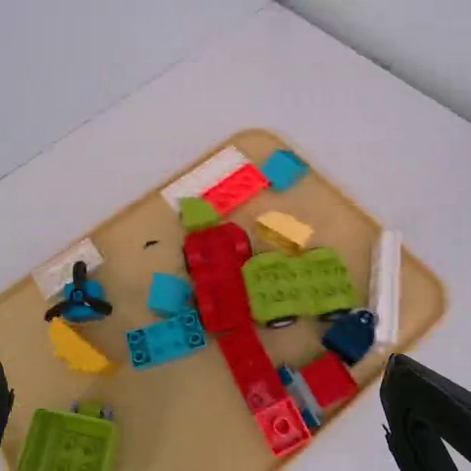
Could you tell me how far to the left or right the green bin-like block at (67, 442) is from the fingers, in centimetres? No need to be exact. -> left 10 cm
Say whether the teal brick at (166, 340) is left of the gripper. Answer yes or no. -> yes
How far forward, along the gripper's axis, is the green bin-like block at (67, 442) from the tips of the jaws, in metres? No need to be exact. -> 0.12 m
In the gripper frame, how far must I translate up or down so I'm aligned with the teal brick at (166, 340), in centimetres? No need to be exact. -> down 15 cm
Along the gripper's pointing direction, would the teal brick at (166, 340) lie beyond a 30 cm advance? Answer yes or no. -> no
